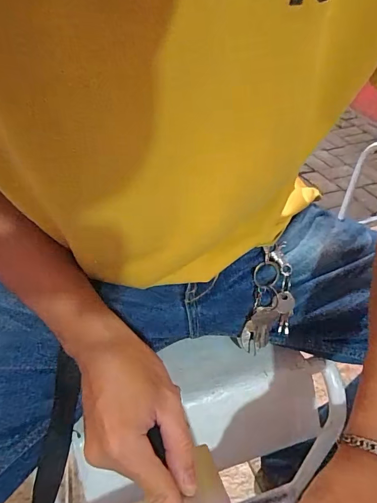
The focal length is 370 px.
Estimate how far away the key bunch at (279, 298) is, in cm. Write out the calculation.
Opposite edges: (275, 243), (246, 351)
Actual span ≈ 12.2 cm
Span in pixels = √((275 - 246)² + (351 - 243)²) = 112 px
Distance = focal length · actual span / span in pixels = 370 · 12.2 / 112 = 40.3 cm
